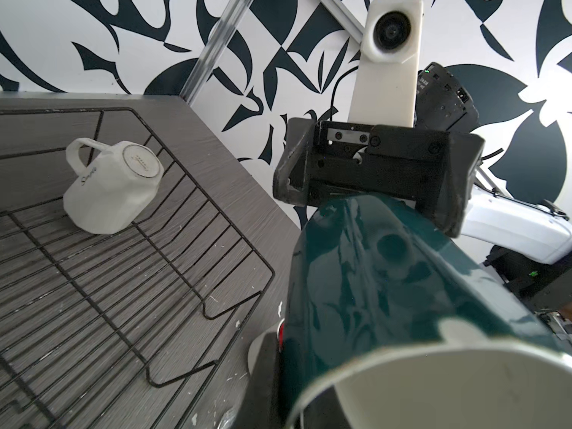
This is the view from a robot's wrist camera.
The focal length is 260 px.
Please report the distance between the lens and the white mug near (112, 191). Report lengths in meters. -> approx. 0.301 meters
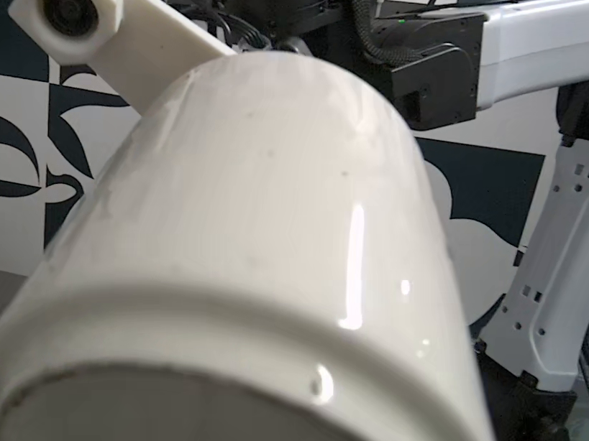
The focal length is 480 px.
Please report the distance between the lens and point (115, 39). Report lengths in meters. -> approx. 0.168 meters
